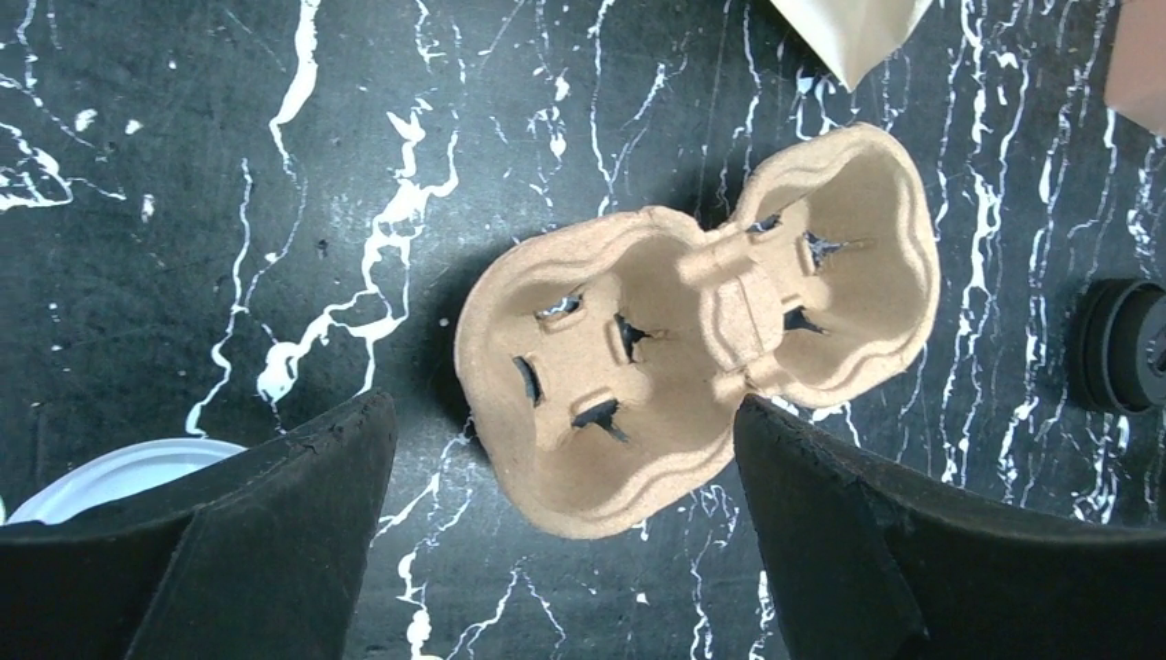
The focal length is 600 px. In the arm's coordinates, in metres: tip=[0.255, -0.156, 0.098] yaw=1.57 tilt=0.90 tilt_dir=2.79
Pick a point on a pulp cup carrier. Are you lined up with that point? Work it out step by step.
Pulp cup carrier: at (689, 345)
Going straight down, the gripper lands at: (509, 385)
Error right in the picture ≈ 0.074 m
Error up in the picture ≈ 0.010 m
Picture right, in the arm's axes = (cos(yaw), sin(yaw)) = (cos(1.57), sin(1.57)) = (0.001, 1.000)
Picture up, in the arm's axes = (-sin(yaw), cos(yaw)) = (-1.000, 0.001)
Move = error right * picture right + error up * picture up = 0.074 * (0.001, 1.000) + 0.010 * (-1.000, 0.001) = (-0.010, 0.074) m
Target = tip + move = (0.255, -0.156) + (-0.010, 0.074) = (0.245, -0.082) m
Length of the move = sqrt((-0.010)^2 + 0.074^2) = 0.075 m
Lined up (within 0.02 m)? 0.075 >= 0.02, so no
